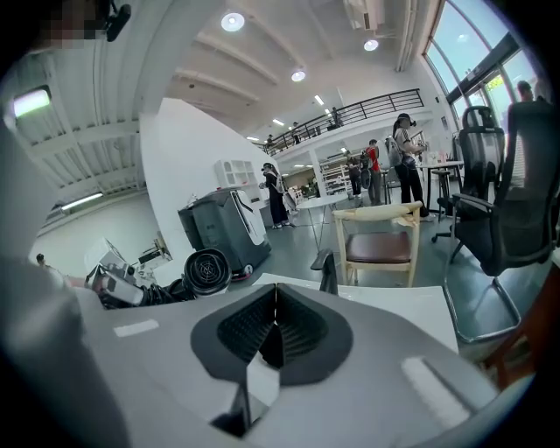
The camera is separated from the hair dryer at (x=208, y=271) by 16.6 centimetres.
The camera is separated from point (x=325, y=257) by 31.4 centimetres.
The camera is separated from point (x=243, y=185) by 318.3 centimetres.
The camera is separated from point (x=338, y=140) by 469.9 centimetres.
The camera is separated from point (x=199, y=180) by 243.0 centimetres.
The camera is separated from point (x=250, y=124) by 639.9 centimetres.
